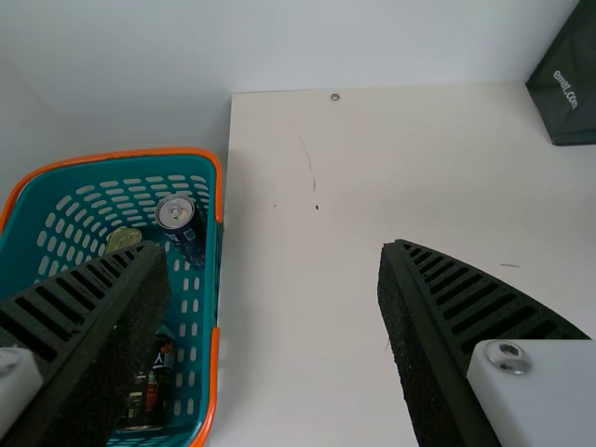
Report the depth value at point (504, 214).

approximately 48.6 centimetres

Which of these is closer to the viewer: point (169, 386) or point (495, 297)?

point (495, 297)

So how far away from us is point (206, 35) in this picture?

approximately 50.8 centimetres

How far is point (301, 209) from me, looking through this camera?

approximately 50.0 centimetres

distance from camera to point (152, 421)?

approximately 46.2 centimetres

